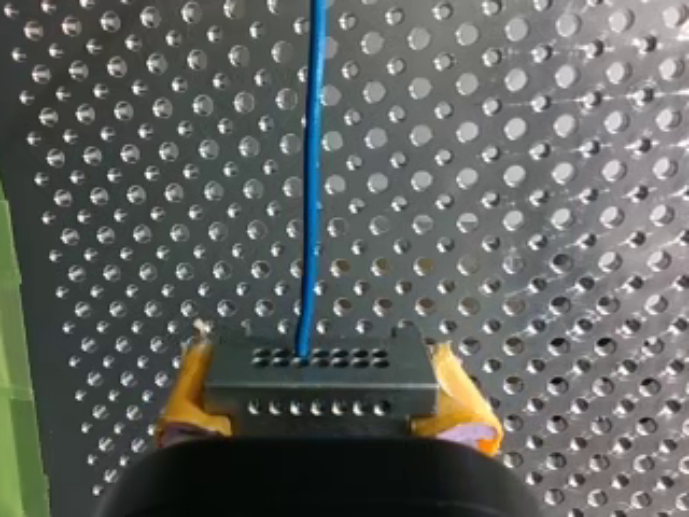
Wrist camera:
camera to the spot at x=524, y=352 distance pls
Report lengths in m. 0.311 m
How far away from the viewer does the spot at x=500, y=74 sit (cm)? 28.2 cm
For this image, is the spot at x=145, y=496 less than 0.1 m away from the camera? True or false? True
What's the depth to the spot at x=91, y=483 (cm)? 36.7 cm
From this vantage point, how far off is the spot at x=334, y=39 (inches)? 11.3 in
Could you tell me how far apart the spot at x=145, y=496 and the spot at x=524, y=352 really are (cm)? 25.8 cm
